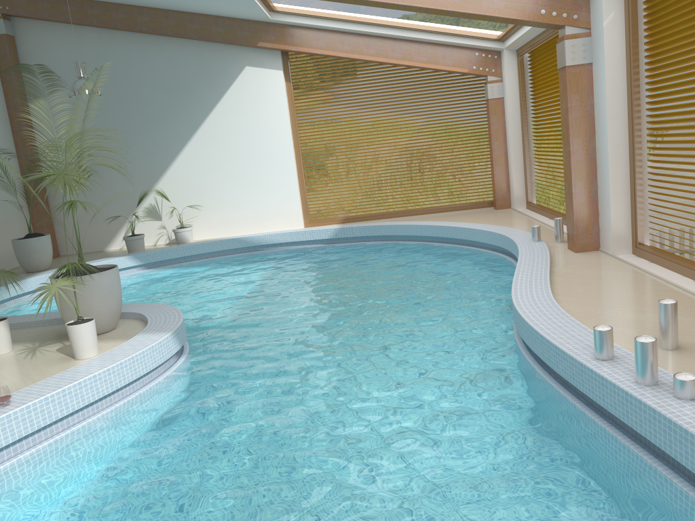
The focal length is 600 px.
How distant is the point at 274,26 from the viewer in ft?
38.6

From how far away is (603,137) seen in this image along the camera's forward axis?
679 cm

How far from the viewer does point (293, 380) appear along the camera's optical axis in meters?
4.96

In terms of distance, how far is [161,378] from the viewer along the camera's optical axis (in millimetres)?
5373

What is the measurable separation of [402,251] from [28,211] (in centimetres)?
808

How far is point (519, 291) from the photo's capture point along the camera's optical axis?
220 inches

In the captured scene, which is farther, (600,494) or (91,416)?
(91,416)

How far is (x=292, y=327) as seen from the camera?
6488mm

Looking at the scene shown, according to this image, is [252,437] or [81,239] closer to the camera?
[252,437]

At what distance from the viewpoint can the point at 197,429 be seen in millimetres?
4253

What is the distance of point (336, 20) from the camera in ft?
37.3

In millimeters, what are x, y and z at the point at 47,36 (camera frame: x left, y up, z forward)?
(6135, 4579, 12324)

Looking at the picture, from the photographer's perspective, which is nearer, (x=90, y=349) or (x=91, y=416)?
(x=91, y=416)

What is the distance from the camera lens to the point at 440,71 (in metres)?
12.5

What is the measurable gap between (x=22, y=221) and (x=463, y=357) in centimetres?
1081

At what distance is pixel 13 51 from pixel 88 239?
4.07 meters

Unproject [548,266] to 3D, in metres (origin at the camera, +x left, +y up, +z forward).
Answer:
(-2.14, -0.07, 6.41)

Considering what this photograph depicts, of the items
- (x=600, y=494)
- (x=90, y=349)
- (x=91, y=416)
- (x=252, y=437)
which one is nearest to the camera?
(x=600, y=494)

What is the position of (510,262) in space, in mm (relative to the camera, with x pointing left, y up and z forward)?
(-2286, -24, 8429)

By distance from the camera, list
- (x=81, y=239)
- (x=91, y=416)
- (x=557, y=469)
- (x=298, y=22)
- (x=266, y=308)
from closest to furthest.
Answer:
(x=557, y=469)
(x=91, y=416)
(x=266, y=308)
(x=298, y=22)
(x=81, y=239)

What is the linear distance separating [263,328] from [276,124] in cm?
684

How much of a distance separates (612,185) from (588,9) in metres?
2.01

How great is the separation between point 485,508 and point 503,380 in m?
1.60
